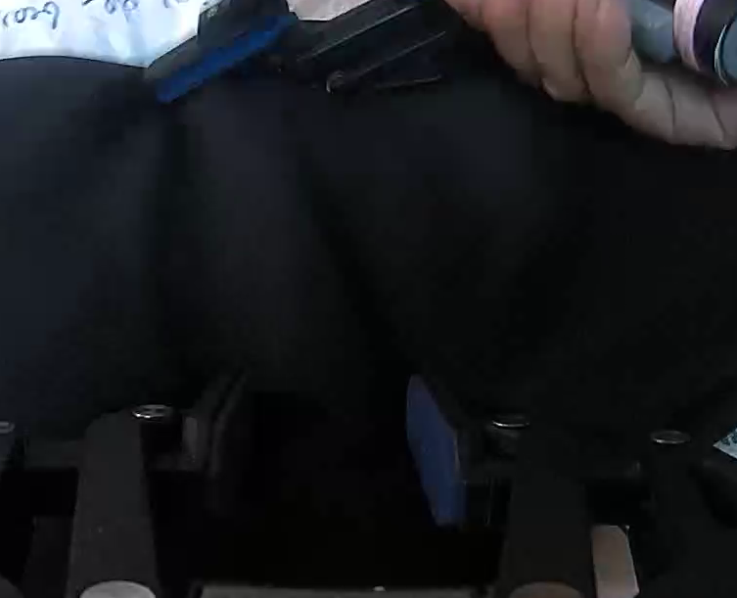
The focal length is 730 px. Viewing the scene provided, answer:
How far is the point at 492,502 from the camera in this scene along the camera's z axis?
0.296 ft

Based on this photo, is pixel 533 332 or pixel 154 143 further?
pixel 154 143

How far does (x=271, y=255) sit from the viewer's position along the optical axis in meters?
0.164

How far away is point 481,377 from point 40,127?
0.140 meters

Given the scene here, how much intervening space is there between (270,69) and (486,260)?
0.324 ft

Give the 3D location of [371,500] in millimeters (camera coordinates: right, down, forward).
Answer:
(1, 38, 134)

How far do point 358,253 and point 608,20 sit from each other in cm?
8.5

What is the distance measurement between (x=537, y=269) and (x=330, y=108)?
0.081m

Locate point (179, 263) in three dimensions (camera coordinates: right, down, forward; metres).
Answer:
(-0.044, -0.008, 0.166)

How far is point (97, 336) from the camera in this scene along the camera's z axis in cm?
15.1

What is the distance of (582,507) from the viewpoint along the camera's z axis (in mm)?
80

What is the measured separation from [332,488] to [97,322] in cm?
6.4

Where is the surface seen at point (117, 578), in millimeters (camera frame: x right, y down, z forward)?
(-24, 28, 65)

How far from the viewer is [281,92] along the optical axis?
213 millimetres

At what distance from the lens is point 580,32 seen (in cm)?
17.0

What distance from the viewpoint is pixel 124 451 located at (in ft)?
0.295

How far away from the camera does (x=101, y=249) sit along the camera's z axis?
0.553 ft

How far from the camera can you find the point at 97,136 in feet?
0.635

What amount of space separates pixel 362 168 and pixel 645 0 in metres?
0.086
